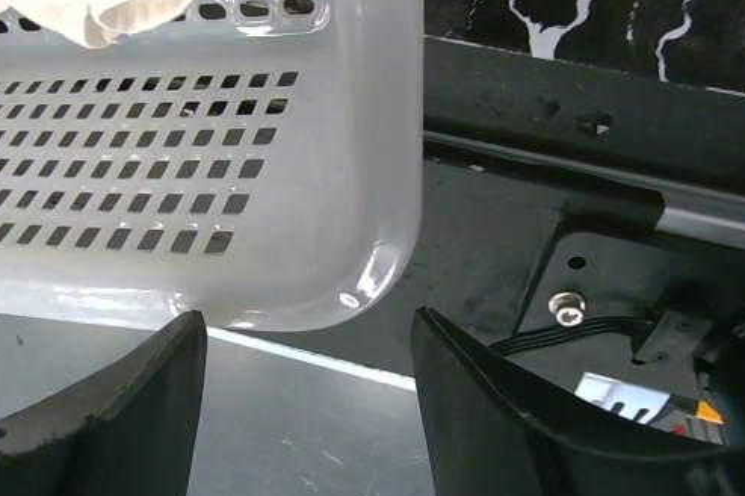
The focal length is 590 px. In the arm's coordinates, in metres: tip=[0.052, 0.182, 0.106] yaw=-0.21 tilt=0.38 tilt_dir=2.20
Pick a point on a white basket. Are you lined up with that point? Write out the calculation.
White basket: pixel (218, 164)
Spot straight below the gripper: (305, 322)
Gap right in the picture ≈ -0.039 m
Gap up in the picture ≈ 0.019 m
Picture right, in the arm's axes = (cos(yaw), sin(yaw)) = (cos(-0.21), sin(-0.21)) = (0.978, -0.208)
Picture up, in the arm's axes = (-sin(yaw), cos(yaw)) = (0.208, 0.978)
Move = gap right × picture right + gap up × picture up = -0.039 × (0.978, -0.208) + 0.019 × (0.208, 0.978) = (-0.034, 0.027) m
New position = tip + move = (0.052, 0.182) + (-0.034, 0.027) = (0.018, 0.209) m
Distance to move = √((-0.034)² + 0.027²) = 0.043 m
Lined up (within 0.02 m)? 0.043 ≥ 0.02, so no
